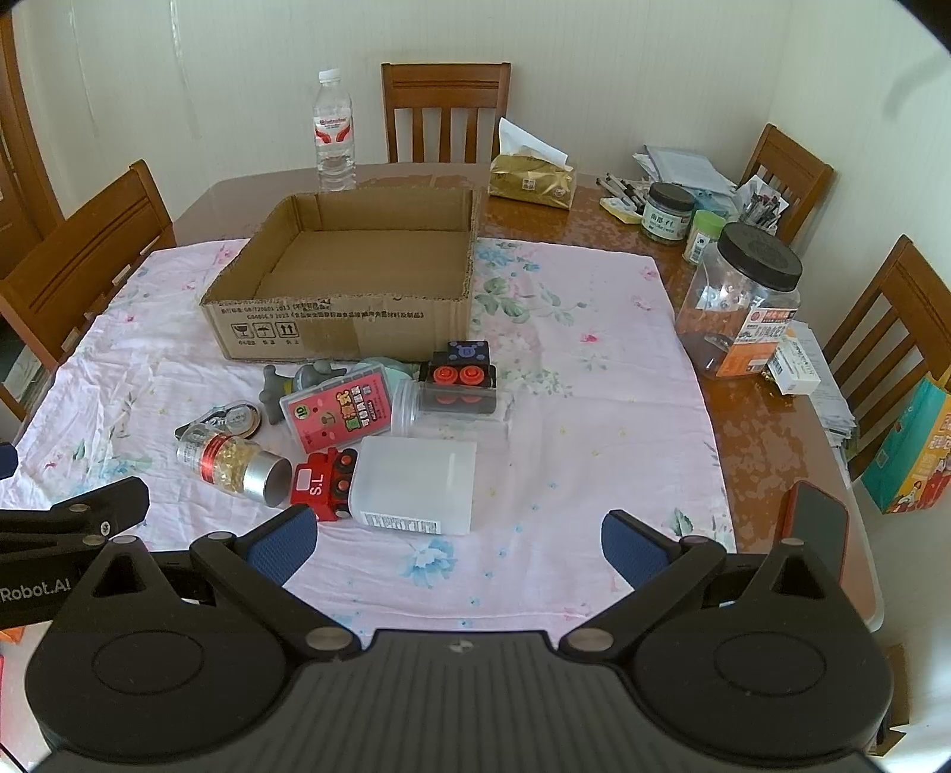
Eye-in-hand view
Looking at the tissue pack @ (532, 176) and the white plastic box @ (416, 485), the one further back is the tissue pack.
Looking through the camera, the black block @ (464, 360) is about 37 centimetres away.
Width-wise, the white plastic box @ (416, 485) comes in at 8 centimetres.
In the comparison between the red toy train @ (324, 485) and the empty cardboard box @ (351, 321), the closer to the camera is the red toy train.
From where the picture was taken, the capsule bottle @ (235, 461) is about 30 centimetres away.
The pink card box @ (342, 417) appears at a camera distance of 35 centimetres.
